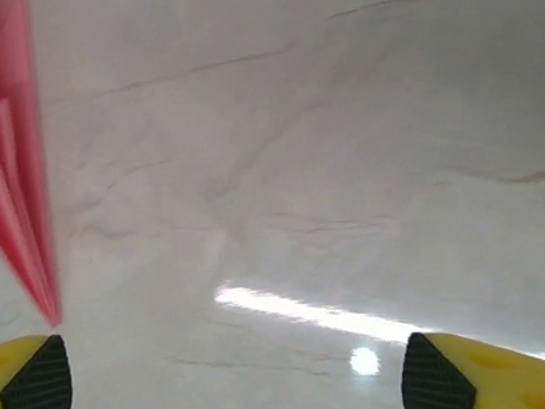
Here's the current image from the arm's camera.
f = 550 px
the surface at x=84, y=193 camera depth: 20.3 centimeters
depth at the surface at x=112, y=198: 19.8 centimeters
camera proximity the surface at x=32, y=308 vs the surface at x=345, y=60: the surface at x=345, y=60
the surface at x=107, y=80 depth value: 18.7 centimeters
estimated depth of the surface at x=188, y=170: 18.1 centimeters
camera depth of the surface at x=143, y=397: 21.4 centimeters
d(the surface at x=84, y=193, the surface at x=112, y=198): 1.4 centimeters
